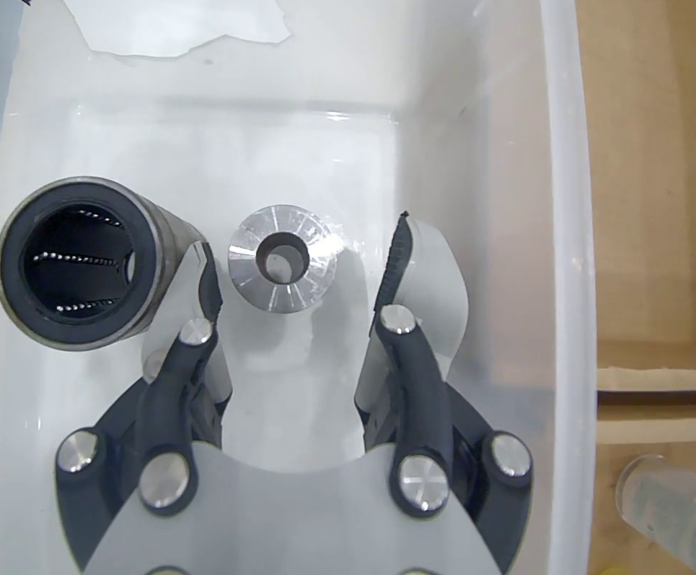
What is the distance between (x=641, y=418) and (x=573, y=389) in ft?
0.196

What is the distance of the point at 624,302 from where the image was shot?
191 mm

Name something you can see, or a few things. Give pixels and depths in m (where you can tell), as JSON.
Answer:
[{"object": "steel cylindrical bearing", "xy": [76, 263], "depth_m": 0.107}, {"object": "clear plastic bin", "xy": [570, 236]}]

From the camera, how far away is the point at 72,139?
0.489ft

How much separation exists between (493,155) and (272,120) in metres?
0.111

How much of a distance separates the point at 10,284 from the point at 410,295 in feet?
0.377

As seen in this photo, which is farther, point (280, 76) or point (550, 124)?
point (280, 76)

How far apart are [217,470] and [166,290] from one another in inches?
2.28

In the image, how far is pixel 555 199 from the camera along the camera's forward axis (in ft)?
0.272

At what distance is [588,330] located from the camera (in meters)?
0.083

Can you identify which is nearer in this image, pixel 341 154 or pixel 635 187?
pixel 341 154

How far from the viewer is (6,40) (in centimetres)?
10.3

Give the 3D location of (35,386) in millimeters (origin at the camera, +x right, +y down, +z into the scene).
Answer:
(-149, 49, 151)

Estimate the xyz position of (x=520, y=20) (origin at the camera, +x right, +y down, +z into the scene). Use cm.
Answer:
(4.8, -7.3, 8.8)

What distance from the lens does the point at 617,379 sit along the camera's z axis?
0.118 metres

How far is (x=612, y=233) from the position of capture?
189 mm

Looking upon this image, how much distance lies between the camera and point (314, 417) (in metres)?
0.173

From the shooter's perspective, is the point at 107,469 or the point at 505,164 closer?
the point at 107,469
